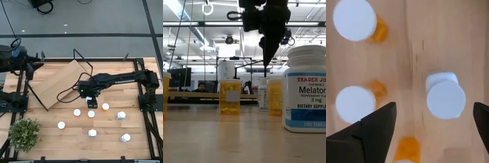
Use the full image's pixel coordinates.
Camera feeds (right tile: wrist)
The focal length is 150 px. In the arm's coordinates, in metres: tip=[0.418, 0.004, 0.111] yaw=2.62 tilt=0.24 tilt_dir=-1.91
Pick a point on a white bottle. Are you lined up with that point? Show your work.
White bottle: pixel (446, 98)
Going straight down, the gripper lands at: (434, 96)
Error right in the picture ≈ 0.011 m
Error up in the picture ≈ -0.002 m
Picture right, in the arm's axes = (cos(yaw), sin(yaw)) = (cos(2.62), sin(2.62)) = (-0.867, 0.498)
Picture up, in the arm's axes = (-sin(yaw), cos(yaw)) = (-0.498, -0.867)
Move = error right · picture right + error up · picture up = 0.011 · (-0.867, 0.498) + (-0.002) · (-0.498, -0.867) = (-0.009, 0.007) m
Goal = tip + move = (0.418, 0.004) + (-0.009, 0.007) = (0.409, 0.011) m
Distance to move = √((-0.009)² + 0.007²) = 0.011 m
Lined up (within 0.02 m)? 0.011 < 0.02, so yes
